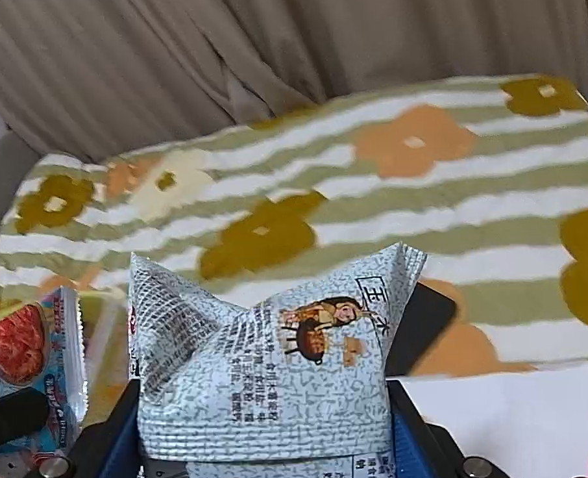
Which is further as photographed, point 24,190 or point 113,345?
point 24,190

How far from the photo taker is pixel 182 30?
1142 millimetres

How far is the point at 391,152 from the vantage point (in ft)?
2.97

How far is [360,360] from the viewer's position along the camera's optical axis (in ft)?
0.34

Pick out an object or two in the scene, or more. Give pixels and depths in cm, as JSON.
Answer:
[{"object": "bed", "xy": [391, 195], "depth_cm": 81.1}, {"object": "grey snack bag", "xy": [268, 395], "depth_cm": 9.5}, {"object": "black phone", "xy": [423, 325], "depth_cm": 58.9}]

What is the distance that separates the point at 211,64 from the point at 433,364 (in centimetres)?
114.7

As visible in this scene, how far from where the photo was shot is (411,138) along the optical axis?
3.002ft

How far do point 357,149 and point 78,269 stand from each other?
841 millimetres

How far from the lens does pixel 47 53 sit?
4.036 ft

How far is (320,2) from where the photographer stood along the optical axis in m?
1.09

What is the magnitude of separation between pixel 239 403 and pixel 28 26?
1697 mm

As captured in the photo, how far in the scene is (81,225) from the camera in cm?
115.1

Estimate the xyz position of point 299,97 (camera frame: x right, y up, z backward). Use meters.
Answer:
(0.024, 0.465, -1.251)

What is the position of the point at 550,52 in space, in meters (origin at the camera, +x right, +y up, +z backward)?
(0.852, 0.637, -1.006)

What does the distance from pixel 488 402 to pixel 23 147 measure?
1.85 m

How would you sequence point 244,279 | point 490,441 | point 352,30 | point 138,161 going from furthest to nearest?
point 138,161 > point 352,30 > point 244,279 > point 490,441

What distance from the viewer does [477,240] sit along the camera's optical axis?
653mm

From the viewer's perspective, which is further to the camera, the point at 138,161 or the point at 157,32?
the point at 138,161
